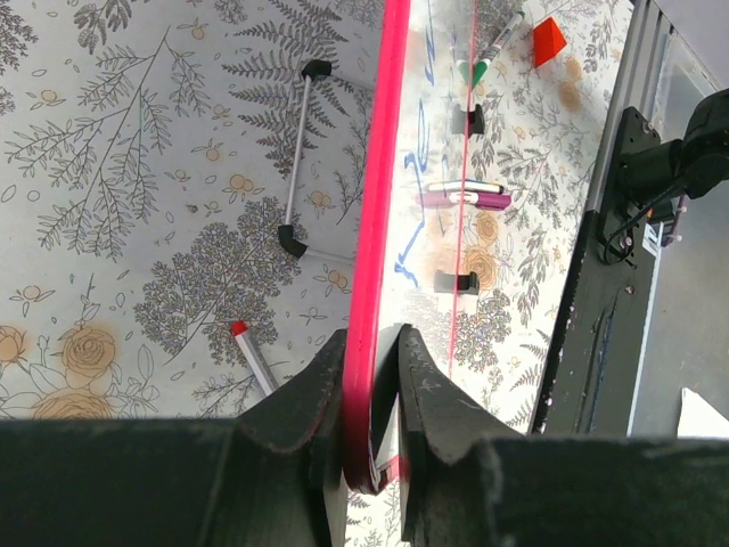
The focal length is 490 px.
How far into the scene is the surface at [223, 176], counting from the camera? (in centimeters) About 33.9 cm from the camera.
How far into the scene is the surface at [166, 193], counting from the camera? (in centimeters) About 31.8 cm from the camera.
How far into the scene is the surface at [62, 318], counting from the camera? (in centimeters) About 27.9 cm from the camera.
